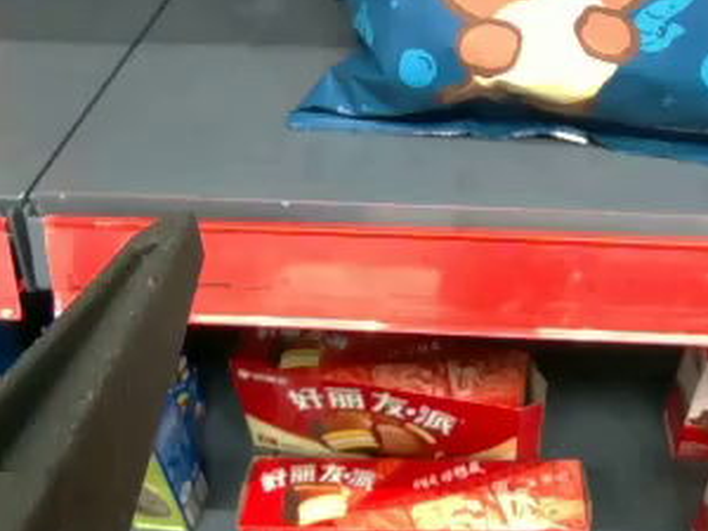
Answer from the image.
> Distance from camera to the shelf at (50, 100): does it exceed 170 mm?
yes
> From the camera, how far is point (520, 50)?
303 mm
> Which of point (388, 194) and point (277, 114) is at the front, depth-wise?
point (388, 194)
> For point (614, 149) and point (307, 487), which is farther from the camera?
point (307, 487)
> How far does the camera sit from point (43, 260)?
312 mm
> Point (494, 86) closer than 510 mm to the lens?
yes
